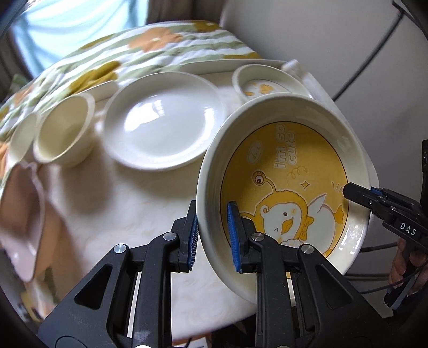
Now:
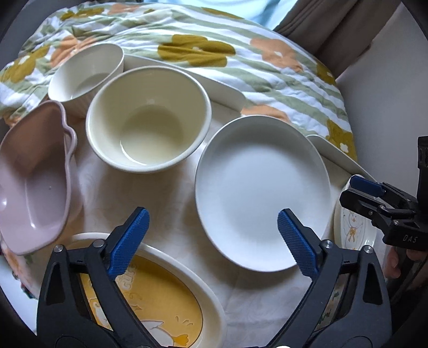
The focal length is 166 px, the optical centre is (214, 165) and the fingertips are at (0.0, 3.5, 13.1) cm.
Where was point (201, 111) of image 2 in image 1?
[87, 107]
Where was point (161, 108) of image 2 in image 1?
[74, 125]
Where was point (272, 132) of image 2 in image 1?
[149, 87]
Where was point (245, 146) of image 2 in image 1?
[131, 108]
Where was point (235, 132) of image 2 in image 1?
[118, 106]
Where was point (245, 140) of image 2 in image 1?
[130, 105]
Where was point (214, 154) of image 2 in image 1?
[111, 126]
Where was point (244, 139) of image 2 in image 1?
[128, 105]
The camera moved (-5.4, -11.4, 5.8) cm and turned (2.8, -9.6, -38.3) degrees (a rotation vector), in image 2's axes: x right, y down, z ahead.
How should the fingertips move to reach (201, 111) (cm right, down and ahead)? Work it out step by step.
In image 1: (87, 107)
Lens distortion: too large to triangulate
Depth by eye ≈ 15.3 cm
Right of the camera ≈ -1.2 cm
Down from the camera ≈ -5.2 cm
From the fingertips = (right, down, depth) − fingertips = (-1.2, -5.2, 15.3) − (0.0, 3.5, 13.1) = (-1.2, -8.7, 2.2) cm
Between the fingers? no
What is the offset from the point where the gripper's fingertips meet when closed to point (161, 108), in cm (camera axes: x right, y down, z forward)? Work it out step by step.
In image 1: (74, 125)
Lens distortion: too large to triangulate
Depth by eye ≈ 18.0 cm
Right of the camera ≈ -6.2 cm
Down from the camera ≈ -6.7 cm
From the fingertips = (right, down, depth) − fingertips = (-6.2, -6.7, 18.0) − (0.0, 3.5, 13.1) = (-6.2, -10.2, 4.9) cm
Between the fingers? no
